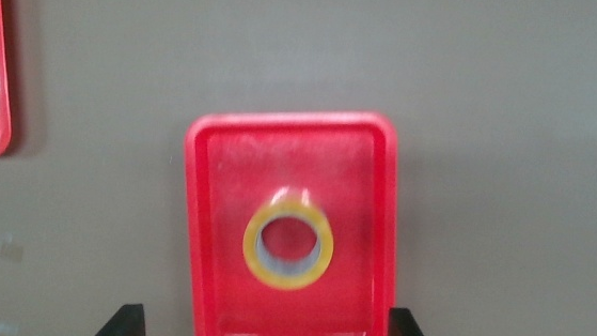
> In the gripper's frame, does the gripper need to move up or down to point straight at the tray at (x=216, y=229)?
The gripper should go down.
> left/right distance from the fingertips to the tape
My estimate is 0.3 cm right.
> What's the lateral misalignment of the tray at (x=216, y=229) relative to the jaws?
From here, 9.5 cm left.
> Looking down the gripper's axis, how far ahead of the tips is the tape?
About 38.9 cm.
